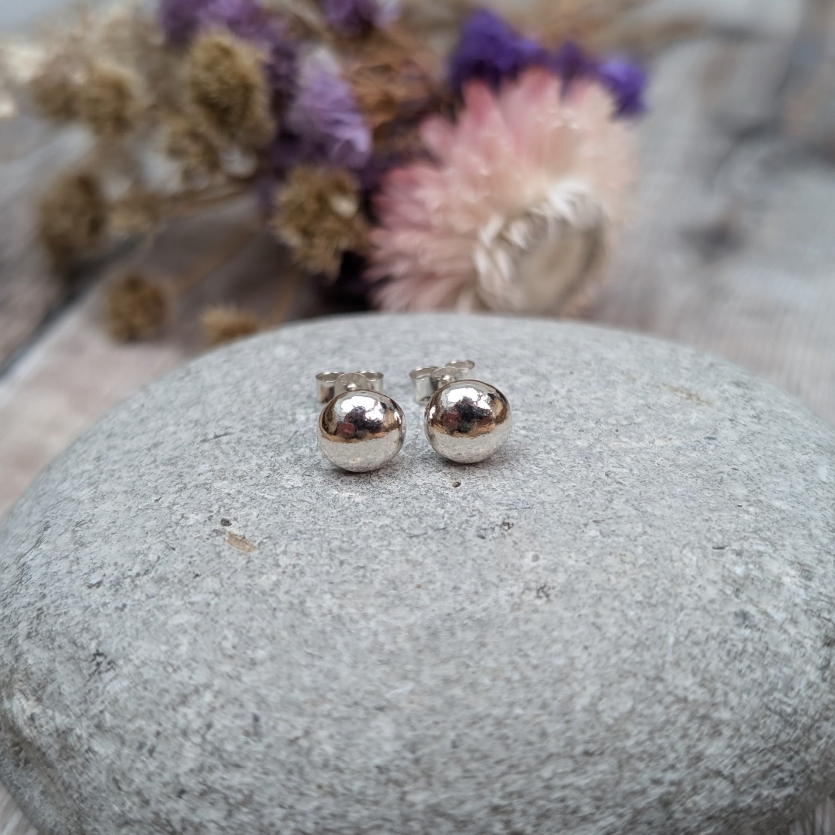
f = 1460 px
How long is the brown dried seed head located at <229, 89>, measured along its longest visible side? 1.3 centimeters
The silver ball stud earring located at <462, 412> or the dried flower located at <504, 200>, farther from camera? The dried flower
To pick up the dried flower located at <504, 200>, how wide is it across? 3.1 centimeters
